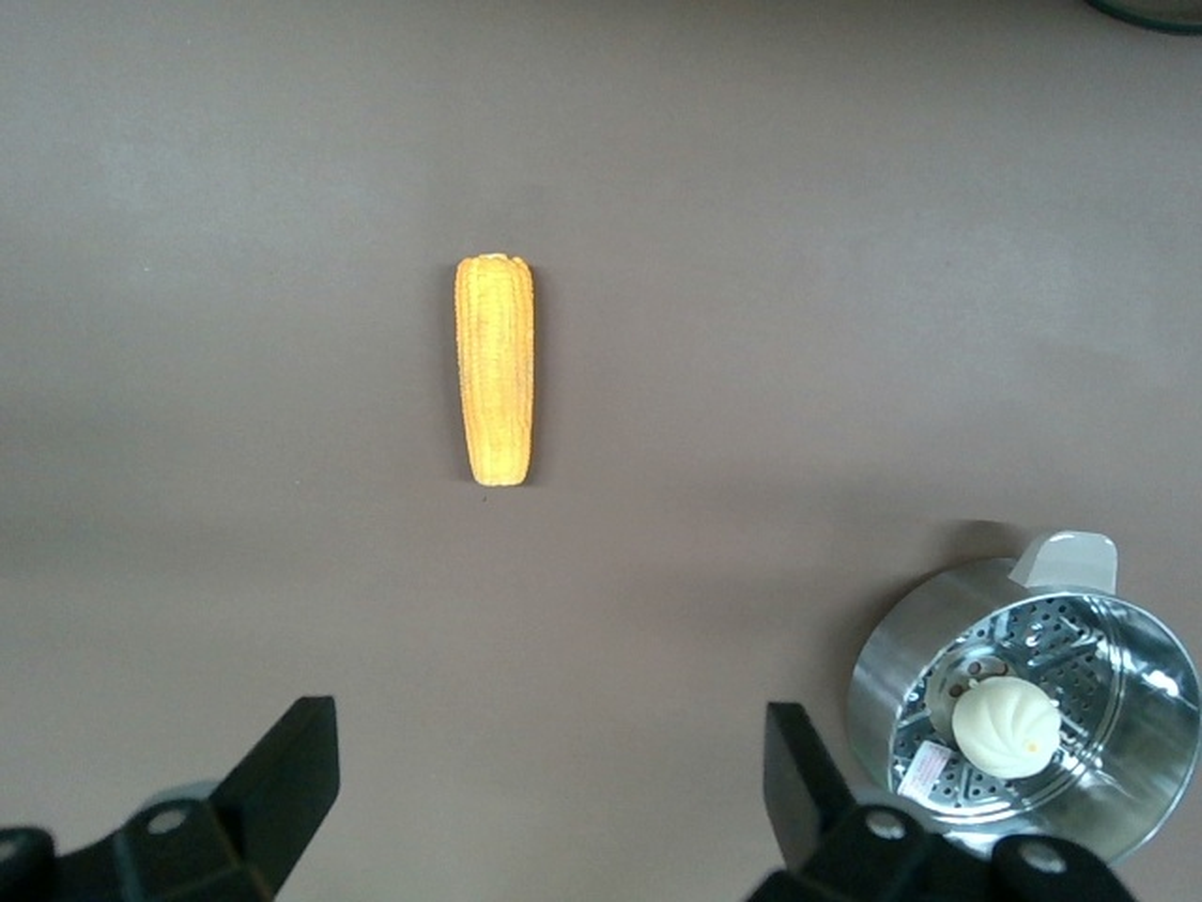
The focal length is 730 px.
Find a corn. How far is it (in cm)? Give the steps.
Location: (494, 286)
Endpoints: (493, 254), (493, 485)
Apparent size = 485 - 254 = 231 px
True size ≈ 15.2 cm
Depth = focal length × true size / apparent size = 730 × 15.2 / 231 = 48.0 cm
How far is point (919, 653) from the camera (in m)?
0.514
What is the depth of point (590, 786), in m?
0.587
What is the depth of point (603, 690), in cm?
57.1
